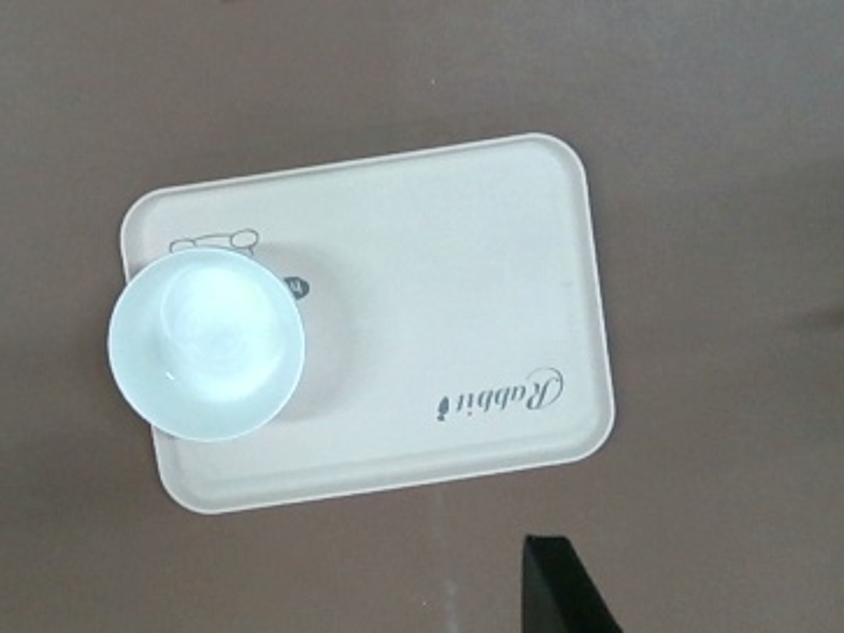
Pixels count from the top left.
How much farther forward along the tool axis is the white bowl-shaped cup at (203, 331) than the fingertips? About 417 millimetres along the axis.
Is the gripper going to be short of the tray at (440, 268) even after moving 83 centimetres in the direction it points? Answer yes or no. No.
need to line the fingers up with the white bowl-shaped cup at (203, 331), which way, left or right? Left, judging by the image.
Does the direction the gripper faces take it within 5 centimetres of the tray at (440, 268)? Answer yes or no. No.
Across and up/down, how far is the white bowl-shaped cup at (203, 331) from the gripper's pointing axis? Move the gripper 64 millimetres left and 50 millimetres down.
